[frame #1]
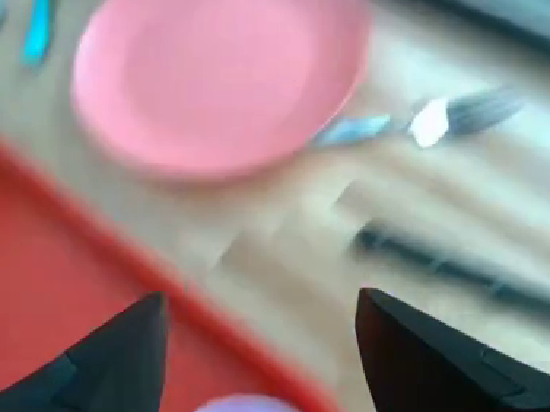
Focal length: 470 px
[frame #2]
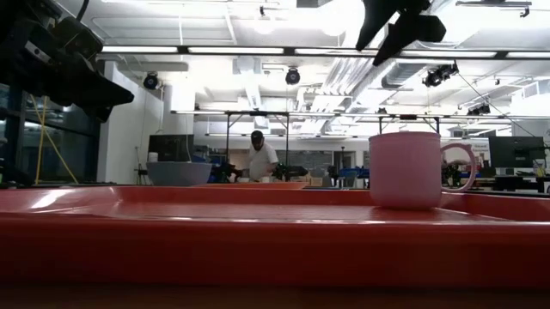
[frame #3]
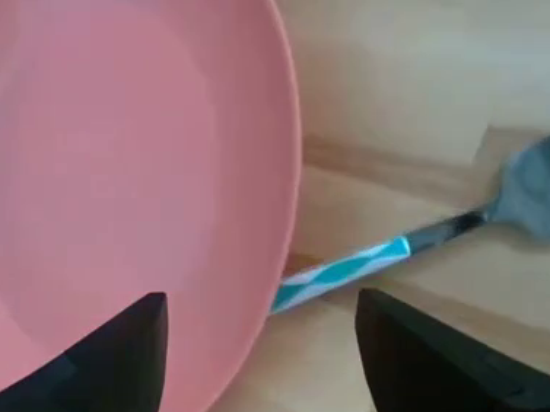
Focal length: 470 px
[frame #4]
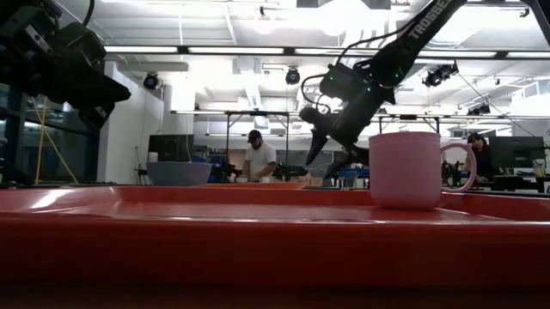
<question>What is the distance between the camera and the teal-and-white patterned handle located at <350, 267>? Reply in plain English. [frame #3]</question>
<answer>I'd say 16.0 centimeters.</answer>
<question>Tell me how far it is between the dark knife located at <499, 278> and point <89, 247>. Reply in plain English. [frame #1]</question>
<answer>I get 30.3 centimeters.</answer>
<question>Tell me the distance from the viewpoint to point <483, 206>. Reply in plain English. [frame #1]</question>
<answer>I'd estimate 36.6 centimeters.</answer>
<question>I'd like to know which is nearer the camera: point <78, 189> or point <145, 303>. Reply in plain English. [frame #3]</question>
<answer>Going with point <145, 303>.</answer>
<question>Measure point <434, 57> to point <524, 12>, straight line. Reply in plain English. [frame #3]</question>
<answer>Looks like 2.6 centimeters.</answer>
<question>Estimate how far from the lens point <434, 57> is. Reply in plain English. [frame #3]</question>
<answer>16.0 centimeters, roughly.</answer>
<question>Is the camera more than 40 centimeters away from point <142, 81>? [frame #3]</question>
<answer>No</answer>
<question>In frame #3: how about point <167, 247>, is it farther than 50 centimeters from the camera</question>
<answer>No</answer>
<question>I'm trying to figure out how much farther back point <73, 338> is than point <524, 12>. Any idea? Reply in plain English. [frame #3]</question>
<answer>by 7.6 centimeters</answer>
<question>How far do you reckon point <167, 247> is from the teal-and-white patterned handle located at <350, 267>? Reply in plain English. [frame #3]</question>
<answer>The distance is about 8.4 centimeters.</answer>
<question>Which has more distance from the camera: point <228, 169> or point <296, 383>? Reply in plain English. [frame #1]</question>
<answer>Point <228, 169>, by depth.</answer>
